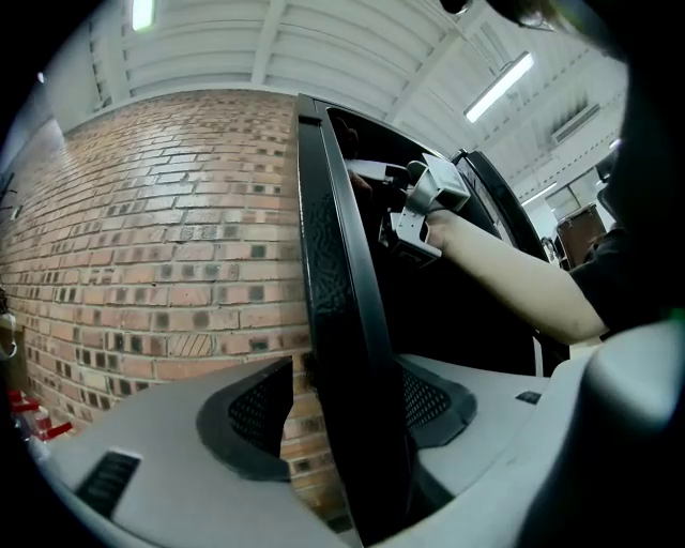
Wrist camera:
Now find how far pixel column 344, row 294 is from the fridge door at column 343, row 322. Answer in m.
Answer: 0.013 meters
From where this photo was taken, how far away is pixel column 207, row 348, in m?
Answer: 0.283 meters
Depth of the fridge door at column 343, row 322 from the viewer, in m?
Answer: 0.073 meters
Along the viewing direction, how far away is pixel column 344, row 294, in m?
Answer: 0.077 meters
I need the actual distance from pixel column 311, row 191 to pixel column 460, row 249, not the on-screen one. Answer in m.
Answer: 0.203 meters
